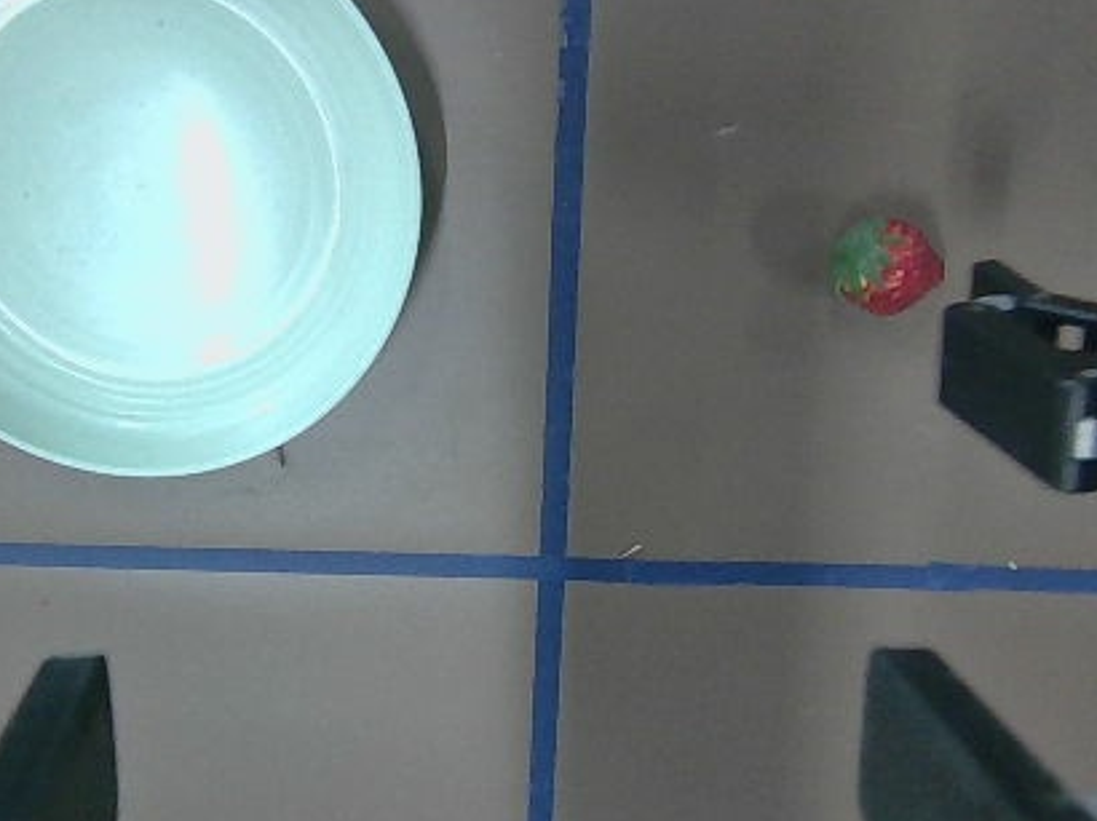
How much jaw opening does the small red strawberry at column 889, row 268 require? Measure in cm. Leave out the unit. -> 3.0
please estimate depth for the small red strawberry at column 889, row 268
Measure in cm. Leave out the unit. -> 39.7
